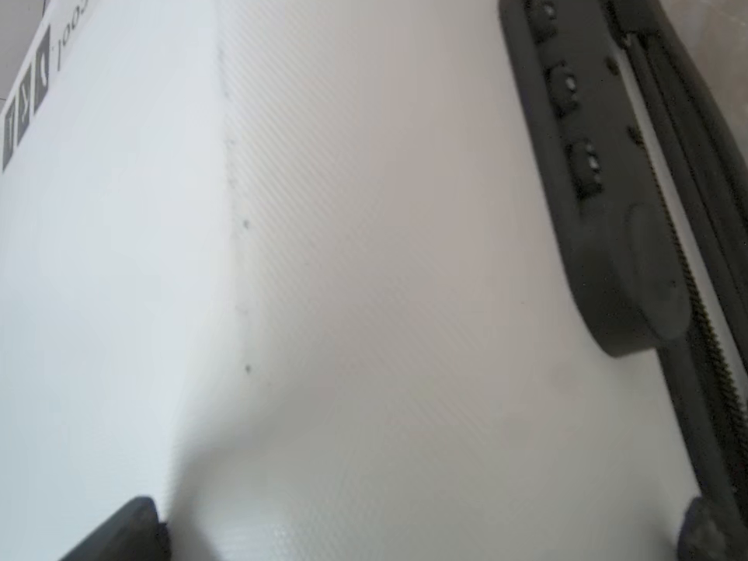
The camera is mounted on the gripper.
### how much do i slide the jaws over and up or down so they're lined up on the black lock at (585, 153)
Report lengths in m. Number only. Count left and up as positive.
(-0.035, 0.055)

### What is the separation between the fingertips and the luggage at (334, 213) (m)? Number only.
0.055

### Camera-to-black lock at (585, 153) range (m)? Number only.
0.099

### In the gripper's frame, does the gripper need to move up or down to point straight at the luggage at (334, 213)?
up

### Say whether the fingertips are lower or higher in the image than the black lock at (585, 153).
lower

